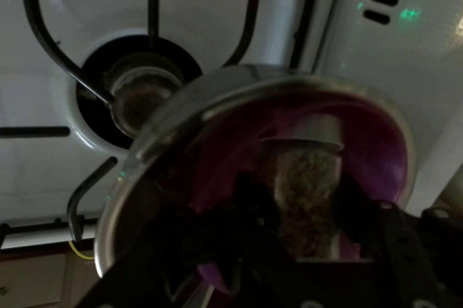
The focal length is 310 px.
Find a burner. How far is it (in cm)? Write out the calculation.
Location: (142, 72)
Endpoints: (87, 124), (169, 41)
Size in pixels = √((169 - 87)² + (124 - 41)²) = 117 px
True size ≈ 9.4 cm
Depth = focal length · true size / size in pixels = 310 · 9.4 / 117 = 24.9 cm
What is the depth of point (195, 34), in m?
0.236
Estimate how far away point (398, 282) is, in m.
0.076
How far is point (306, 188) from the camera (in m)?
0.143
